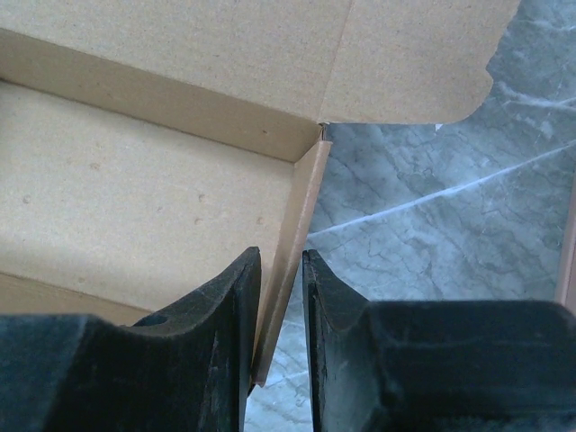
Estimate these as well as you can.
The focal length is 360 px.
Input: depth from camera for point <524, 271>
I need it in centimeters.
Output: ~18.6 cm.
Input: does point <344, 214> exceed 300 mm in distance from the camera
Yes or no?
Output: No.
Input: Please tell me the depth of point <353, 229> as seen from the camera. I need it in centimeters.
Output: ~18.3 cm.
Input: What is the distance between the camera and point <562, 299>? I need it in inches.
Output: ~7.3 in.
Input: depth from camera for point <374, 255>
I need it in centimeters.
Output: ~18.5 cm.
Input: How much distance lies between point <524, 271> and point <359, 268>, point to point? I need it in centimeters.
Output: ~8.8 cm.
